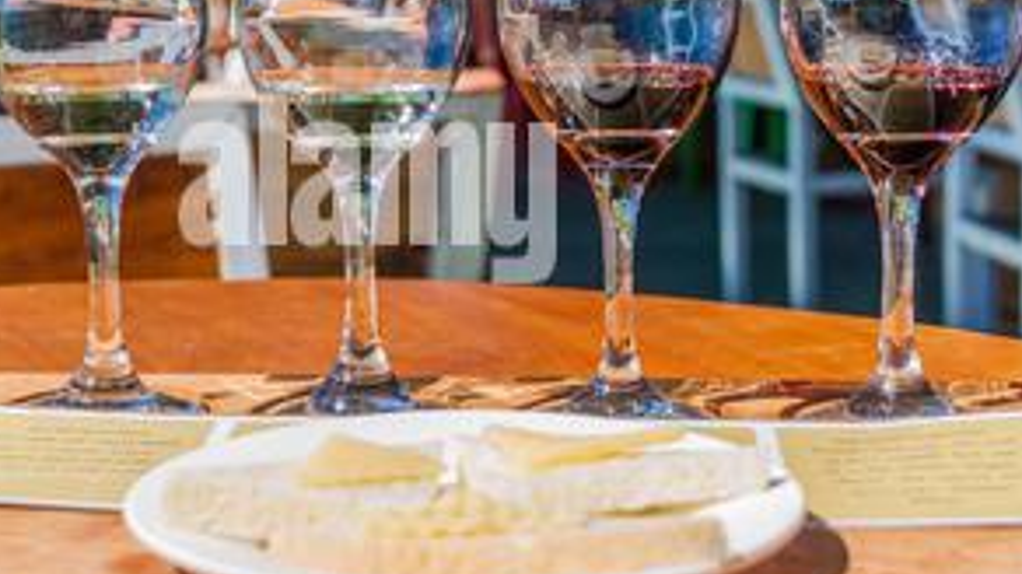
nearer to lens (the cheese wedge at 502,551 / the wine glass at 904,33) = cheese wedge
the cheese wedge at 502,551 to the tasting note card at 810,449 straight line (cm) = 22
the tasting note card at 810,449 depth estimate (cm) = 106
